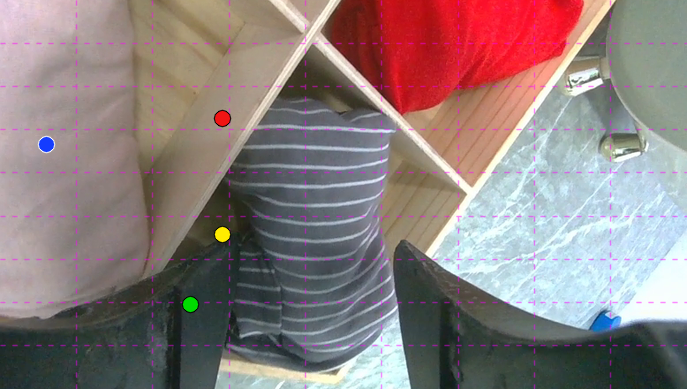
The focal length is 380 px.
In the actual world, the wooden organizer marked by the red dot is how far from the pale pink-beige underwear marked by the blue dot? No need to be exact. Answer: 5 centimetres
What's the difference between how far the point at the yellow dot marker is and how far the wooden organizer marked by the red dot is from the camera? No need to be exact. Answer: 5 centimetres
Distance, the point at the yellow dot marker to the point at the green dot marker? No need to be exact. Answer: 8 centimetres
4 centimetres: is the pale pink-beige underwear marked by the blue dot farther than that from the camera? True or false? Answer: True
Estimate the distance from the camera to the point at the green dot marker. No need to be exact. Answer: 9 centimetres
